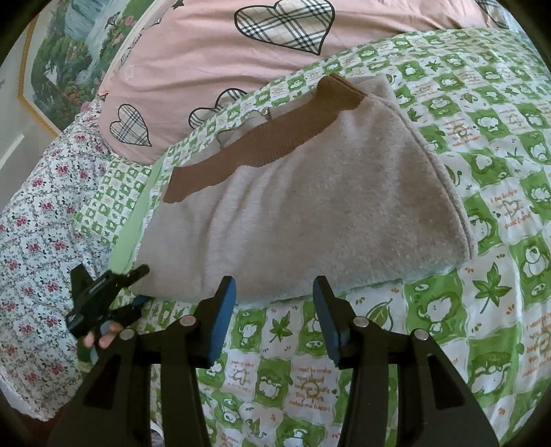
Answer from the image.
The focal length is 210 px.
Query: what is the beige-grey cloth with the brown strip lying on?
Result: the green and white patterned bedding
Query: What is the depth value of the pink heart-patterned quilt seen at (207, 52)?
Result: 35.3 cm
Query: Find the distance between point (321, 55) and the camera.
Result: 34.7 cm
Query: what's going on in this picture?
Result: two black gripper fingers are held over a bed with a green and white patterned cover, where a large beige-grey cloth with a brown strip is lying near some pink fabric with checked hearts.
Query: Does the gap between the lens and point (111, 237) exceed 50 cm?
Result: yes
